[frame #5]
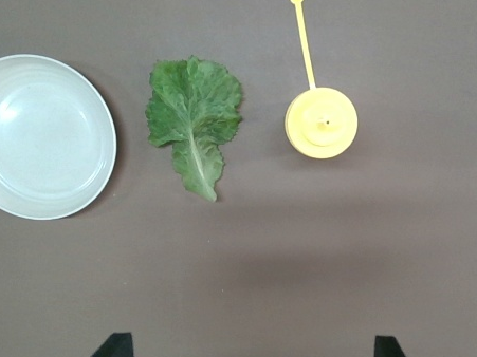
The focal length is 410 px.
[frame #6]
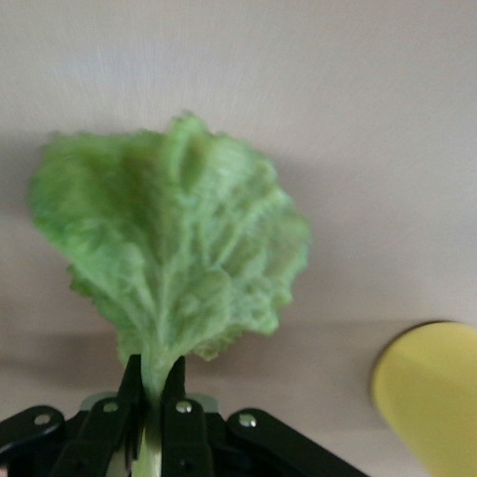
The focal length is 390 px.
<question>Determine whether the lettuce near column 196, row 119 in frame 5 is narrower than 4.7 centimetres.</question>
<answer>no</answer>
